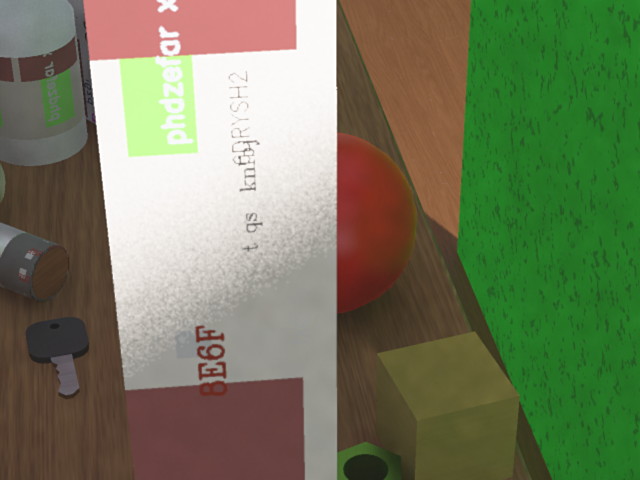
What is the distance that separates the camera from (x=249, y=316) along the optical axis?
0.35 metres

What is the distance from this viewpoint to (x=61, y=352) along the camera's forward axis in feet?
2.00

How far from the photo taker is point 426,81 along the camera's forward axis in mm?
2174

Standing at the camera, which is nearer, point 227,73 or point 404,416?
point 227,73

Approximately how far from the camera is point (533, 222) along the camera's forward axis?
1.46 meters

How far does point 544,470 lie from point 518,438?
0.05 meters

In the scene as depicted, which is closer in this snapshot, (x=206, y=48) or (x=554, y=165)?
(x=206, y=48)

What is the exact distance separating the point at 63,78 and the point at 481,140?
38.17 inches

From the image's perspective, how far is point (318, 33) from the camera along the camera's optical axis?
0.31m

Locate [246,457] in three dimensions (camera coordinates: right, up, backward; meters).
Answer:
(-0.018, -0.055, -0.372)

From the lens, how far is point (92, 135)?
2.496 ft

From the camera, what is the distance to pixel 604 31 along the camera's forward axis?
120.0 centimetres

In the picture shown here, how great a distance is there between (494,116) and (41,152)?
90.5cm

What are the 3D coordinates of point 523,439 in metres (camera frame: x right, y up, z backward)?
(0.211, -0.207, -1.537)

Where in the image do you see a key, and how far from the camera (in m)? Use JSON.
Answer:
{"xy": [59, 349], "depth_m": 0.612}

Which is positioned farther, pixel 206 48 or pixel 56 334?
pixel 56 334

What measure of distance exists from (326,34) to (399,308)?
1.114 feet

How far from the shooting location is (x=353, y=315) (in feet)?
2.08
